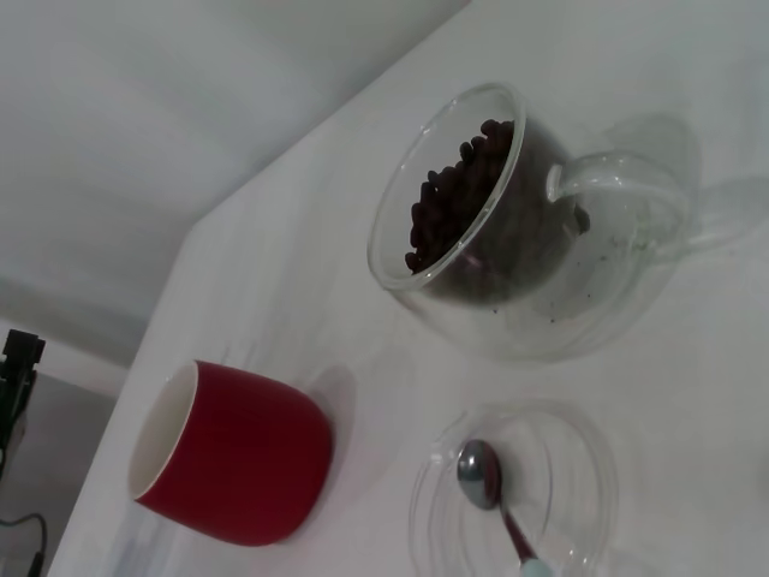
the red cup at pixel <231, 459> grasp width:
0.111 m
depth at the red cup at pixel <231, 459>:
0.365 m
